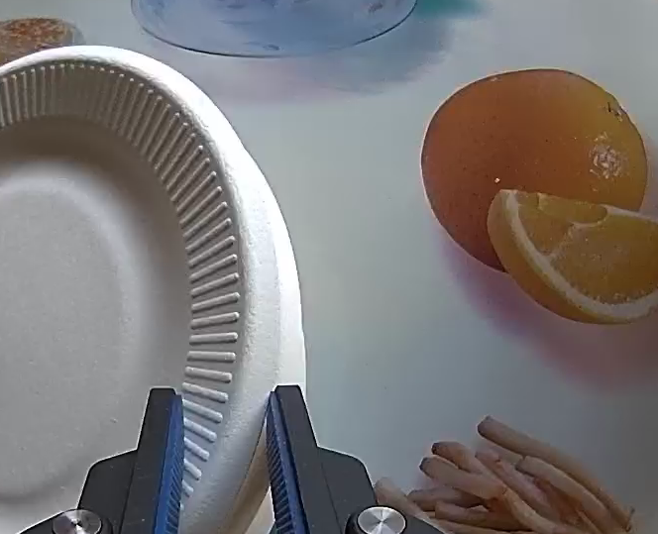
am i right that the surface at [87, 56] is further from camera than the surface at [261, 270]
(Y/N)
Y.
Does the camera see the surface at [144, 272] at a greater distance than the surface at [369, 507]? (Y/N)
Y.
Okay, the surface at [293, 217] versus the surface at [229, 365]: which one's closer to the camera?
The surface at [229, 365].
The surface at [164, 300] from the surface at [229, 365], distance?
29 mm.
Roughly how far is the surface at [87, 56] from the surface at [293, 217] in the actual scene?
75 mm.
